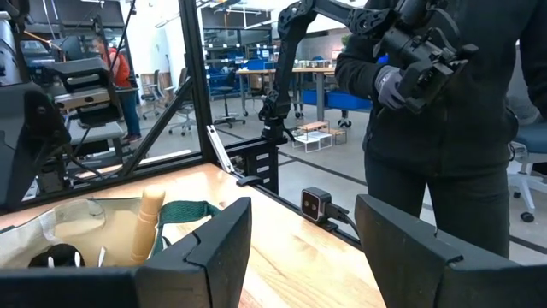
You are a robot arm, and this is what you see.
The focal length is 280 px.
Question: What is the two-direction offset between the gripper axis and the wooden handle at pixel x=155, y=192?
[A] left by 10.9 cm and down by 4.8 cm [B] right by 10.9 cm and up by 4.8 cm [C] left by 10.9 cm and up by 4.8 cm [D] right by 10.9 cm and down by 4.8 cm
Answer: [A]

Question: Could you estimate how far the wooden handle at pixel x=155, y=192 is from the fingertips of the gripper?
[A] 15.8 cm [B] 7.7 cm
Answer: [A]

